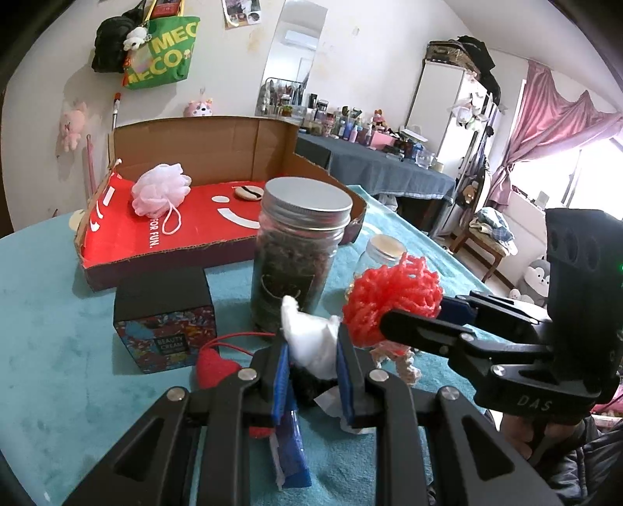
**Not the pixel distance, the real one: how far is the red felt heart at 214,364 from the black cream box at 164,315, in centimeters?**
4.5

**What's the camera depth reading for the spot at pixel 205,375, in centimeters?**
13.1

**What's the depth to the red felt heart at 214,364, in centimeters?**
13.6

**What's the depth of the blue packet at 290,448 in this frame, in centimeters?**
11.7

**Could you estimate how far the metal lid at 307,196 is from the camera, in centimeters?**
13.8

**From where this photo was taken, how far away is the spot at pixel 344,342, in centimeters?**
10.1

**depth from camera for the open red cardboard box at 175,234
I need it in centimeters.**
27.8

**Guess how far the white fluffy ball at 310,337 is from the lens. I need it in centimeters.**
10.5

